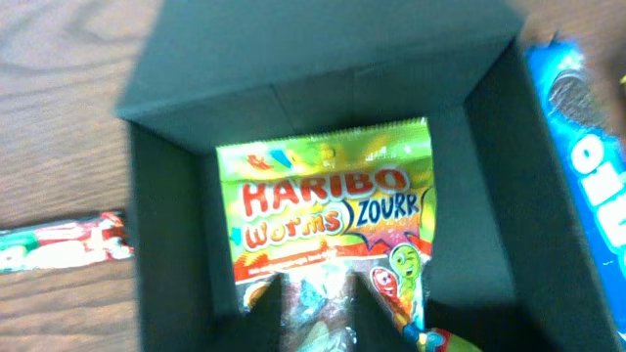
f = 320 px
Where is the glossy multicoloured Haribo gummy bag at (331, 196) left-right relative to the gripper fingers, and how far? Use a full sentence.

Taken left-right from the claw, the glossy multicoloured Haribo gummy bag at (331, 196) is located 0.9 cm right.

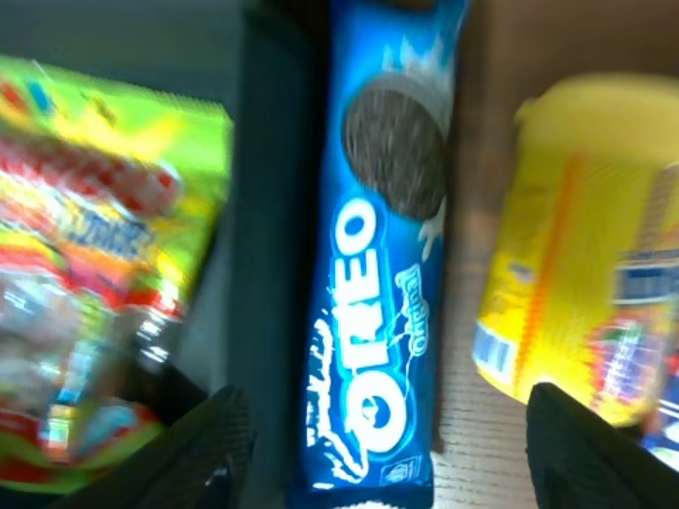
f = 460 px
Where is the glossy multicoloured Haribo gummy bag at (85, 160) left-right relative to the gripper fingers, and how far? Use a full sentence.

Taken left-right from the claw, the glossy multicoloured Haribo gummy bag is located 13.0 cm left.

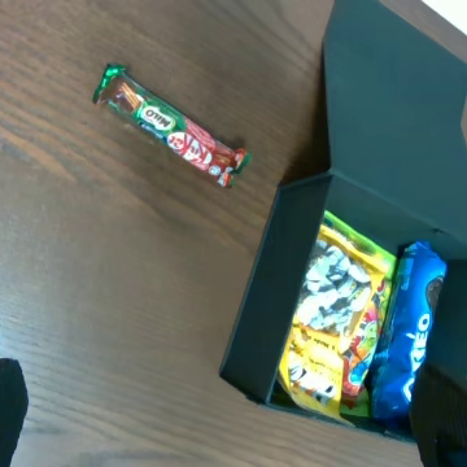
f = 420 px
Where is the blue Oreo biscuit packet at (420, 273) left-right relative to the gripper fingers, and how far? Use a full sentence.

Taken left-right from the claw, the blue Oreo biscuit packet is located 19.9 cm right.

